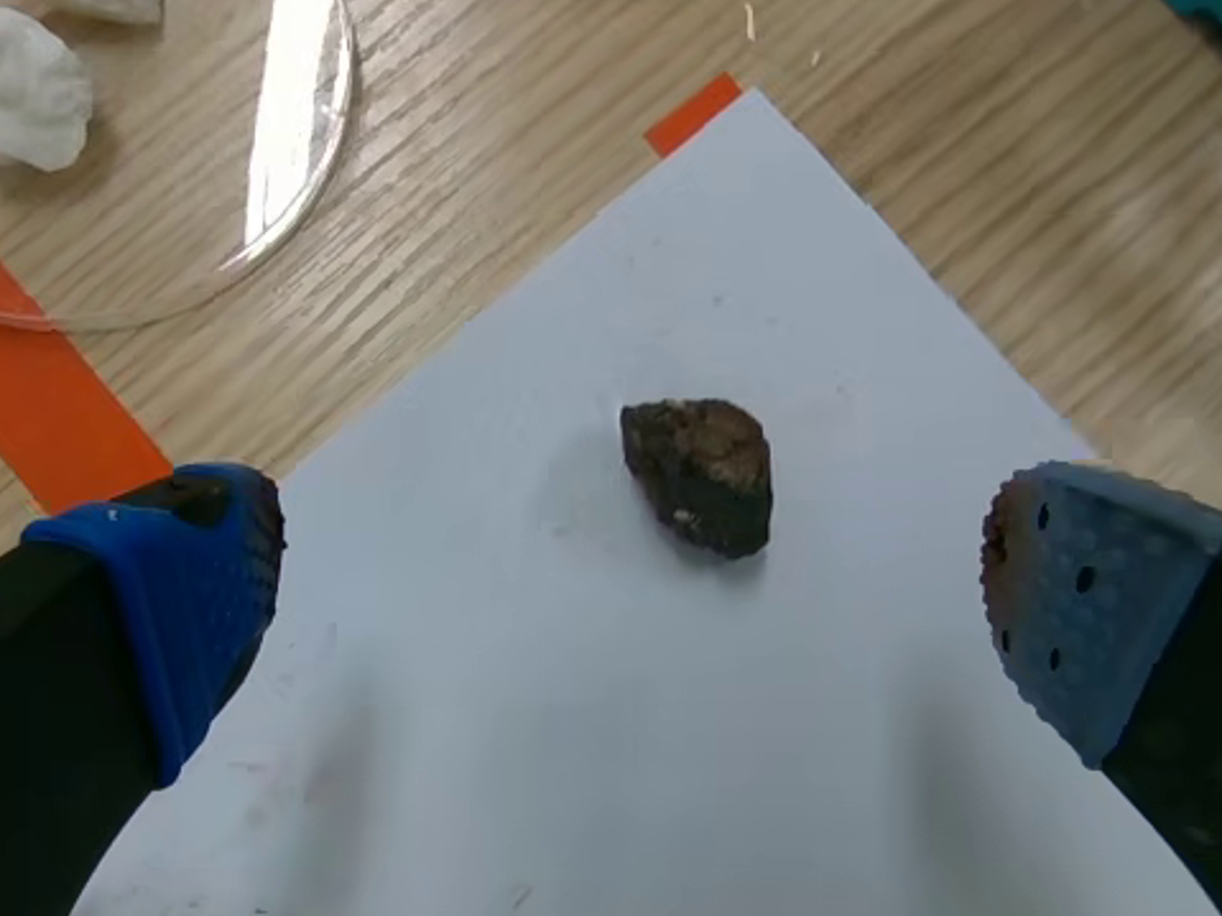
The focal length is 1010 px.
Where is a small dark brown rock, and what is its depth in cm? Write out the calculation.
Position in the image: (695, 470)
Edges: (696, 399), (696, 547)
Span in pixels = 547 - 399 = 148 px
Physical span ~ 2.3 cm
Distance from the camera = focal length * physical span / span in pixels = 1010 * 2.3 / 148 = 15.7 cm
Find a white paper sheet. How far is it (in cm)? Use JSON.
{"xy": [567, 835], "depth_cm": 15.7}
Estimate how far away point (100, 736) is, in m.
0.087
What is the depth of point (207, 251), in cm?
16.5
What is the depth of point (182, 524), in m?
0.092
